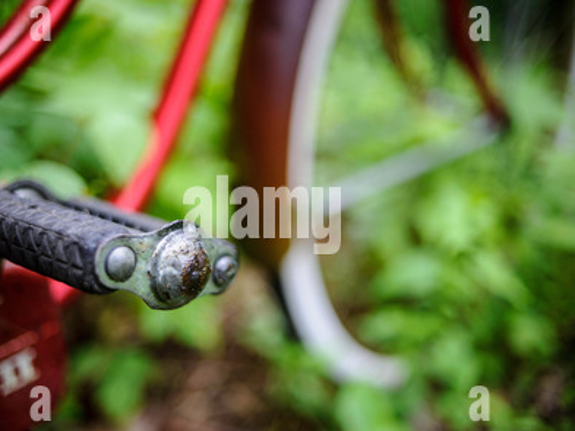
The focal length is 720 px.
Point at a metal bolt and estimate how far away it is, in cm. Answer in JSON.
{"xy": [179, 269], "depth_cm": 26.0}
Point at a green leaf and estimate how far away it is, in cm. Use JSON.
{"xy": [125, 384], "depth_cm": 57.9}
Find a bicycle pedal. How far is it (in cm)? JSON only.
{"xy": [92, 243], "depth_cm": 24.7}
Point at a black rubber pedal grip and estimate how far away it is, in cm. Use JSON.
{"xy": [34, 234], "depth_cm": 26.4}
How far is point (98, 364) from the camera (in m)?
0.598
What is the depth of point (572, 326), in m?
0.564
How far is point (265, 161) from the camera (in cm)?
53.0
